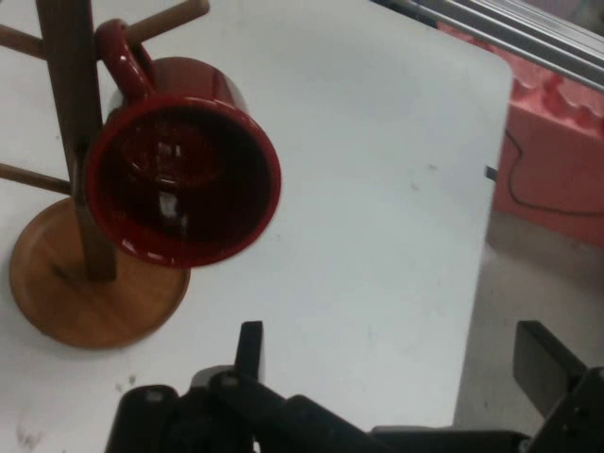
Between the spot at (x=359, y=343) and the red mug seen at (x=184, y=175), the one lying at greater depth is the spot at (x=359, y=343).
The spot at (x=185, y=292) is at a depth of 20.0 inches.
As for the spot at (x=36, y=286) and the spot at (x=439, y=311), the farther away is the spot at (x=439, y=311).
